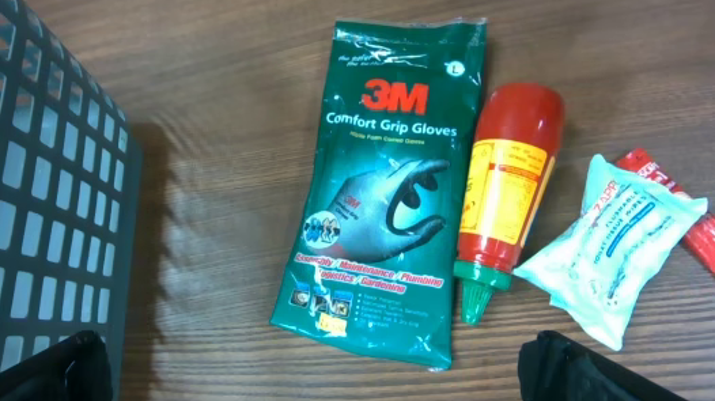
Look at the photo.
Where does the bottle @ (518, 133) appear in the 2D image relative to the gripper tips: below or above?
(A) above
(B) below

A

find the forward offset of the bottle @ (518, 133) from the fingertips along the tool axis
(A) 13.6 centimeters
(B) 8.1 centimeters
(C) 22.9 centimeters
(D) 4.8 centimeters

C

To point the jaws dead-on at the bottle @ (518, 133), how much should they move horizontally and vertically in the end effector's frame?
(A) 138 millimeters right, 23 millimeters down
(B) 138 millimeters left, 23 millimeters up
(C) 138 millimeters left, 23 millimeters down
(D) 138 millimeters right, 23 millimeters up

A

